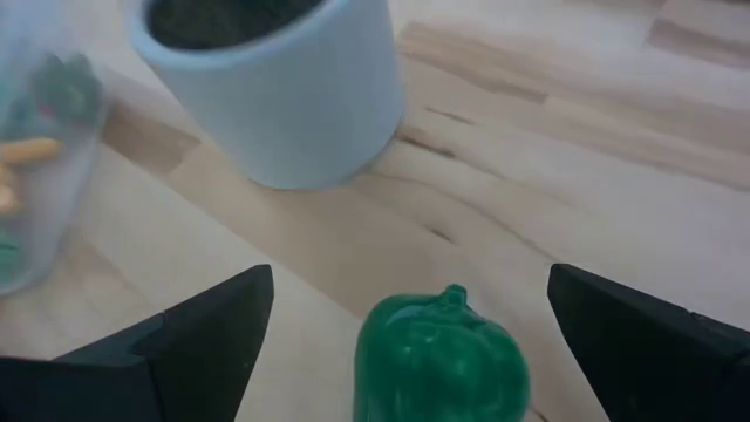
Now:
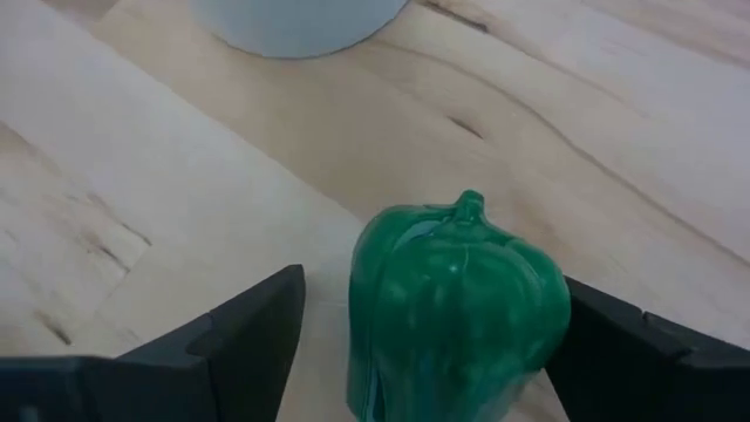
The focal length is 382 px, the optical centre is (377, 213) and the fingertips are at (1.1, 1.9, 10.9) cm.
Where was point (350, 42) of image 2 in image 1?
[348, 173]
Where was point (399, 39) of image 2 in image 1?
[385, 169]
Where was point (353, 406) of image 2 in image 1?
out of view
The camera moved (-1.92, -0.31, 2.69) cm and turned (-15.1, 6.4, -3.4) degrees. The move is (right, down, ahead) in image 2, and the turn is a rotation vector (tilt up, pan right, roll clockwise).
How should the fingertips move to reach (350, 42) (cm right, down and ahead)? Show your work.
Same point in image 1: (348, 173)
Lens distortion: small
Without the rotation = (348, 173) rotated by (15.1, -6.4, 3.4) degrees = (307, 61)
Parallax in x = 307 − 350 = -43 px
Pixels from centre = 307 − 377 = -70 px
Depth = (focal length × move right − pixels from centre × move ahead) ÷ parallax = (382 × (-1.92) − (-70) × 2.69) ÷ (-43) = (-733.44 − (-188.3)) ÷ (-43) = -545.14 ÷ (-43) = 12.7 cm
Right of the camera = (x − centre x) × depth ÷ focal length = (350 − 377) × 12.7 ÷ 382 = -0.9 cm
Down from the camera = (y − centre y) × depth ÷ focal length = (42 − 213) × 12.7 ÷ 382 = -5.7 cm
Offset = (right, down, depth) − fingertips = (-0.9, -5.7, 12.7) − (1.1, 1.9, 10.9) = (-2.0, -7.6, 1.8) cm
Between the fingers? no
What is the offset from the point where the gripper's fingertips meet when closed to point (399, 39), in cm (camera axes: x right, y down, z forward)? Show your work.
Same point in image 1: (385, 169)
Lens distortion: small
Without the rotation = (385, 169) rotated by (15.1, -6.4, 3.4) degrees = (347, 60)
Parallax in x = 347 − 399 = -52 px
Pixels from centre = 347 − 377 = -30 px
Depth = (focal length × move right − pixels from centre × move ahead) ÷ parallax = (382 × (-1.92) − (-30) × 2.69) ÷ (-52) = (-733.44 − (-80.7)) ÷ (-52) = -652.74 ÷ (-52) = 12.6 cm
Right of the camera = (x − centre x) × depth ÷ focal length = (399 − 377) × 12.6 ÷ 382 = 0.7 cm
Down from the camera = (y − centre y) × depth ÷ focal length = (39 − 213) × 12.6 ÷ 382 = -5.7 cm
Offset = (right, down, depth) − fingertips = (0.7, -5.7, 12.6) − (1.1, 1.9, 10.9) = (-0.4, -7.6, 1.7) cm
Between the fingers? no
